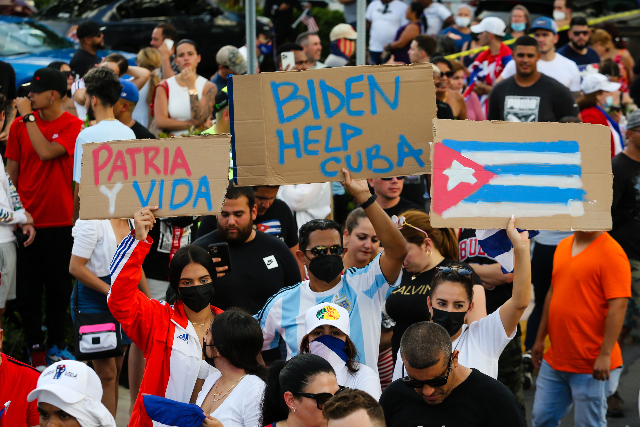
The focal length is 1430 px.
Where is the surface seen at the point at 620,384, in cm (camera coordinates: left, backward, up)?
(-266, -1262, -151)

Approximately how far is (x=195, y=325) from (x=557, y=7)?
1811cm

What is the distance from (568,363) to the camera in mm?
9687

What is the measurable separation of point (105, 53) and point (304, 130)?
14.1m

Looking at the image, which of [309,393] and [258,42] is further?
[258,42]

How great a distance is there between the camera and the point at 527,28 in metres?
23.6

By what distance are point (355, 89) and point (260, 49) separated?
16.5 metres

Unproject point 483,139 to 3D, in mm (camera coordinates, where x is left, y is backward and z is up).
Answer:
(-750, -6527, 337)

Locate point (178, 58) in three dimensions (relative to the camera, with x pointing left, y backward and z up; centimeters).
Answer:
(169, -1702, 185)

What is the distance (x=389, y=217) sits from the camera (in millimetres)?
7137

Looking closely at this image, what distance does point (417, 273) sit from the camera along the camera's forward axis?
8.80 meters

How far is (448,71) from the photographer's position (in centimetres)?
1623

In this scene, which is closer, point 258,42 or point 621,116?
point 621,116

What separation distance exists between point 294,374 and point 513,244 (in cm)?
117

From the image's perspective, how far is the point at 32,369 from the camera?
761 cm

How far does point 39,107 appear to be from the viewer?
11711mm

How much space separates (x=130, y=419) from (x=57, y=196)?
5.14 metres

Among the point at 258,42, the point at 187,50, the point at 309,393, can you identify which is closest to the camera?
the point at 309,393

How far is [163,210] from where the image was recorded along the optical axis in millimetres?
6773

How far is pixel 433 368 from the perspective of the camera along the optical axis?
19.7 feet

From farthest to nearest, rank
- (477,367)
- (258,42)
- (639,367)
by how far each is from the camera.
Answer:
(258,42) → (639,367) → (477,367)

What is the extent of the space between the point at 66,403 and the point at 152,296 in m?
4.75

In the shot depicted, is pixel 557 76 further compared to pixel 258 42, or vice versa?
pixel 258 42
